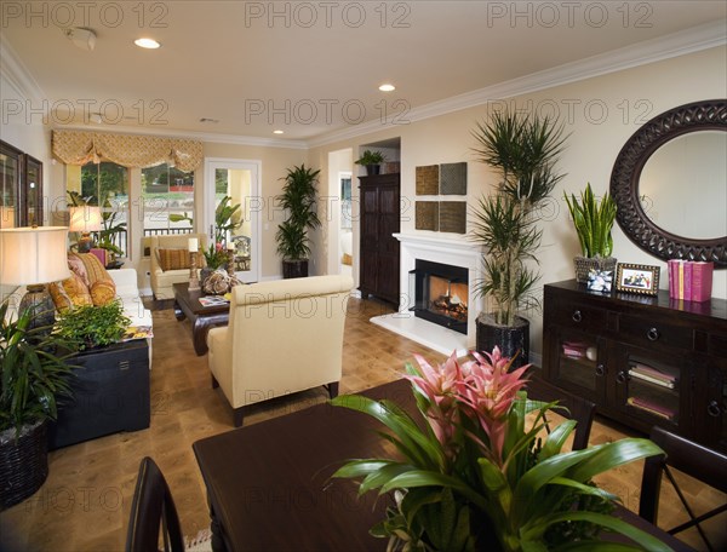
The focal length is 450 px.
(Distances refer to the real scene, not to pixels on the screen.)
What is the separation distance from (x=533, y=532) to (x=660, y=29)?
10.8 feet

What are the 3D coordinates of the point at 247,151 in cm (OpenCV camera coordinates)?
(-193, -207, 748)

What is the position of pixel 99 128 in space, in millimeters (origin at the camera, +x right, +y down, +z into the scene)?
(-3644, -2036, 6203)

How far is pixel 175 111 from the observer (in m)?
5.36

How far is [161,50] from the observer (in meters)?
3.25

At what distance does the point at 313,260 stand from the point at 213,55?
482 centimetres

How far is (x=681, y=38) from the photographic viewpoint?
2.86 m

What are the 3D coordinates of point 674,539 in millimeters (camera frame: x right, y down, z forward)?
(679, 576, 980)

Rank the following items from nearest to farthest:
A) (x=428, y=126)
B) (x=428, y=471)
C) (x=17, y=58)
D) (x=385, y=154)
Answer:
1. (x=428, y=471)
2. (x=17, y=58)
3. (x=428, y=126)
4. (x=385, y=154)

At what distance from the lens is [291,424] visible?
140 centimetres

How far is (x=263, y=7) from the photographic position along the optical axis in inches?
102

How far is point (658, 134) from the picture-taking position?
304cm

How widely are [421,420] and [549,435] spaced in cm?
67

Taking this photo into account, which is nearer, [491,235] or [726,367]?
[726,367]

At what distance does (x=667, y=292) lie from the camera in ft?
9.84

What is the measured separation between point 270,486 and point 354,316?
4.68 m

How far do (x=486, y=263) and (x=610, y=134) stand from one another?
4.81 feet

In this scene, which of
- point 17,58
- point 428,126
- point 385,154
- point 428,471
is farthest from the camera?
point 385,154

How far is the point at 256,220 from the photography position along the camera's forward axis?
7738mm

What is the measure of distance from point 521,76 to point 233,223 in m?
5.21

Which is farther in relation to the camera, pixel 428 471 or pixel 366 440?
pixel 366 440

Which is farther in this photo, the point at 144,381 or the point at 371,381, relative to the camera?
the point at 371,381

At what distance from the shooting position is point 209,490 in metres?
1.11
